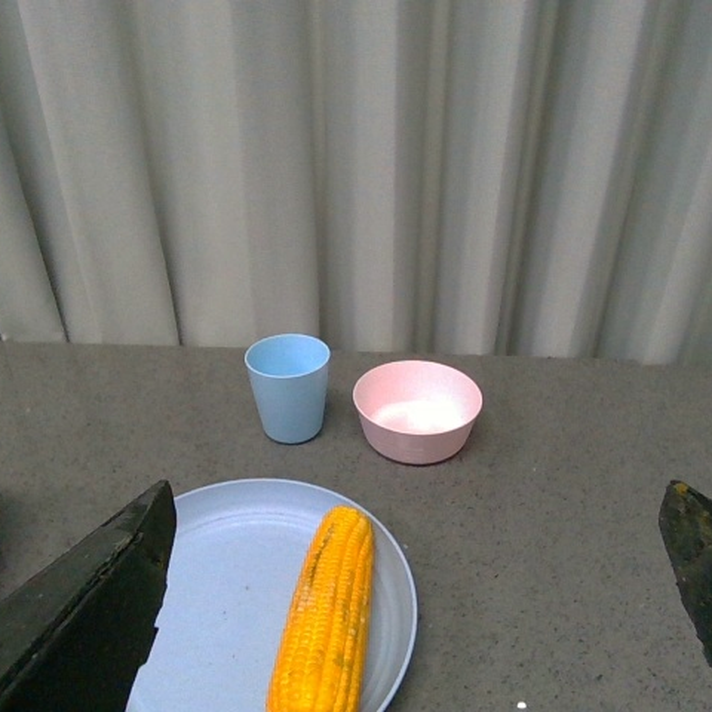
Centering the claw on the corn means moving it 0.027 m left and 0.226 m down.
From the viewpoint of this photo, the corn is 0.343 m away.
